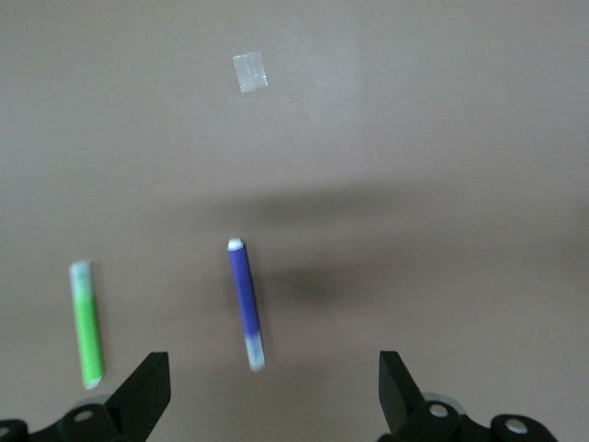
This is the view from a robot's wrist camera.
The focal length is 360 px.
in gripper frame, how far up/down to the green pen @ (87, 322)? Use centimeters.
The gripper should go 5.2cm down.
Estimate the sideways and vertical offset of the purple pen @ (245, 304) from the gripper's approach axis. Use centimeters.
The gripper should go 4.0cm left and 3.0cm down.
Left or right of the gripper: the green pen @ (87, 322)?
Hmm, left.
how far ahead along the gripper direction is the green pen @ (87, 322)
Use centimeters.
Looks like 18.6cm.
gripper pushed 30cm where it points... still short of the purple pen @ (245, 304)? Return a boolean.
false
